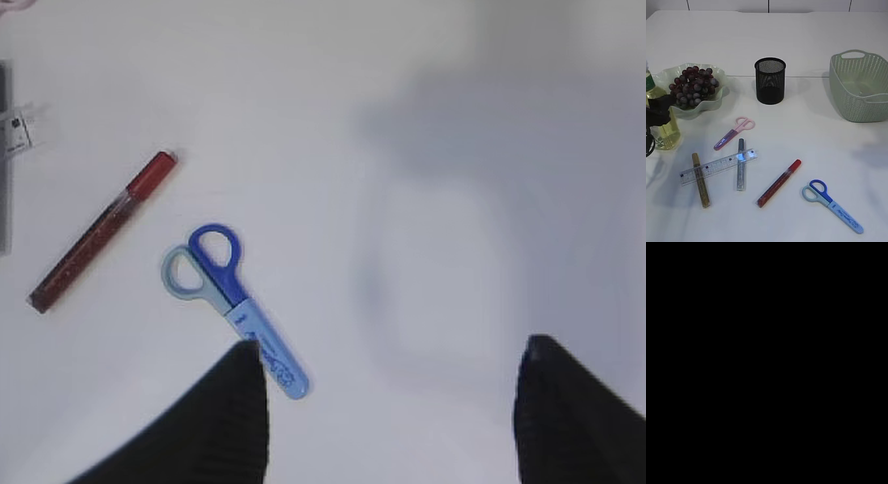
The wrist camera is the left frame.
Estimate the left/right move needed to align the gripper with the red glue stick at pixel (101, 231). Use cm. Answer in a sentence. The lateral move that lines the hand up with the red glue stick at pixel (101, 231) is 17.7 cm left.
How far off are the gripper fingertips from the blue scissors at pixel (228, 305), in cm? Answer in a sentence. Measured at the fingertips, my distance to the blue scissors at pixel (228, 305) is 29.5 cm.
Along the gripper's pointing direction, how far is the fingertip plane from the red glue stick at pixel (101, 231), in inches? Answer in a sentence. The approach depth from the fingertips to the red glue stick at pixel (101, 231) is about 10.8 in.
